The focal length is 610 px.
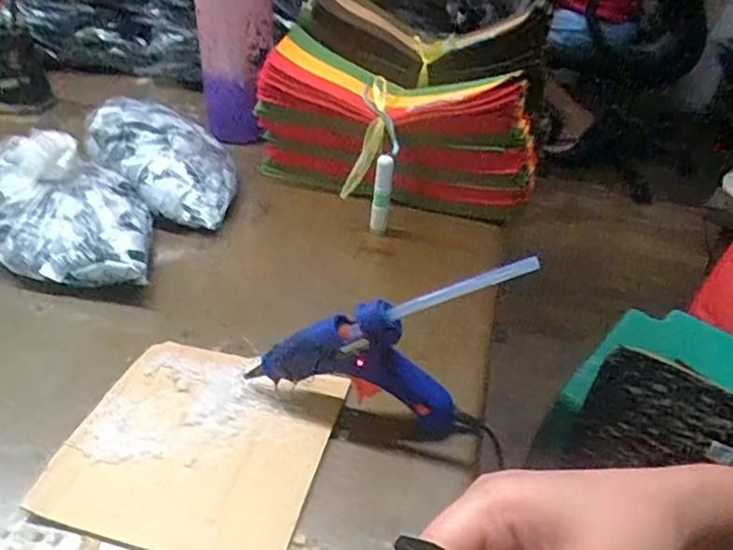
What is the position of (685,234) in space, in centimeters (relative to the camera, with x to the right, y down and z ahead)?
(112.9, -14.3, 213.8)

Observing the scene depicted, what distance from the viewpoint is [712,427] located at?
2.137 feet

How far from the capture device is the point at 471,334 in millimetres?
489

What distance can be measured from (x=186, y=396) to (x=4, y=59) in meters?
0.673

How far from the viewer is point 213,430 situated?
15.95 inches

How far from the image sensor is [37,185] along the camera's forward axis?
21.88 inches

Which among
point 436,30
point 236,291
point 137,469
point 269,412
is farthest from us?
point 436,30

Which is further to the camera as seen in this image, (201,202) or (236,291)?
(201,202)

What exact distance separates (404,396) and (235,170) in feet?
1.267

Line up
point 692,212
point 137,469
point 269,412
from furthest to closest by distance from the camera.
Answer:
1. point 692,212
2. point 269,412
3. point 137,469

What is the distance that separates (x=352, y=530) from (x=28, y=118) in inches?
31.18

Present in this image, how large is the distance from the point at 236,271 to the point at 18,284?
18.6 cm

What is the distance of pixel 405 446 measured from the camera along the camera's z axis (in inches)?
16.08

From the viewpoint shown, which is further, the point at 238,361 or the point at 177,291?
the point at 177,291

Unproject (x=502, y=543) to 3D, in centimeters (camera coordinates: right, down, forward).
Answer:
(4.9, 9.6, 21.8)

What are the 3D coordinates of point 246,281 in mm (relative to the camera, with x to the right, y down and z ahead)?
(-111, 6, 558)

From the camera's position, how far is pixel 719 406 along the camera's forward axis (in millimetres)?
640

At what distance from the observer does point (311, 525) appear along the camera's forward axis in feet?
1.175

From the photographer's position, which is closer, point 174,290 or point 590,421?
point 174,290

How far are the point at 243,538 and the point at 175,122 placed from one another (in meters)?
0.482

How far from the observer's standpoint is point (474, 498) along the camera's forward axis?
0.224 metres

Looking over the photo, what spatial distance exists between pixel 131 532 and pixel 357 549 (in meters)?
0.130

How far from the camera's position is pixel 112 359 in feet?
1.535
